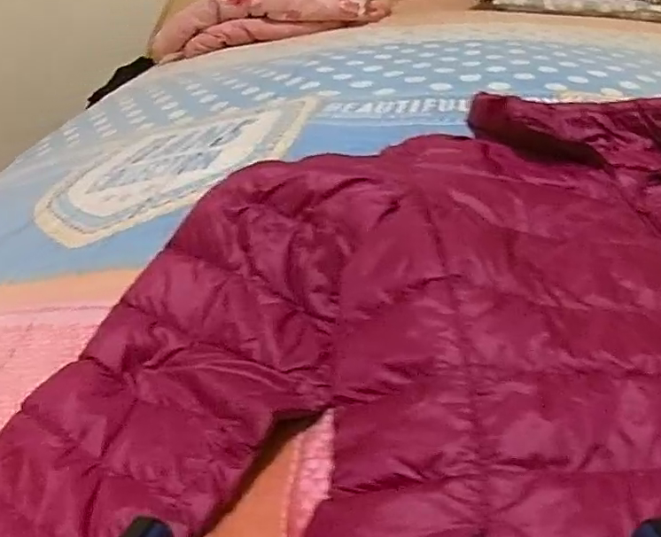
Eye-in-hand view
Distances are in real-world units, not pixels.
> How far is the spot at pixel 474,374 from the spot at pixel 656,263?
14.1 centimetres
> Distance from camera: which is greater, the spot at pixel 4,224 or the spot at pixel 656,263?
the spot at pixel 4,224
> Could you work out the distance between the spot at pixel 34,464 and the spot at pixel 658,378?
27.6 centimetres
> in the picture how much farther away the spot at pixel 342,218 is than the spot at pixel 34,464
9.0 centimetres
> Can you measure the spot at pixel 4,224 to the spot at pixel 342,218?
46.3 centimetres
> In this photo, does the spot at pixel 474,374 lie less than 40 centimetres from the point the shot was taken from?
yes
> What's the camera depth reading for the spot at pixel 556,458?
16.4 centimetres
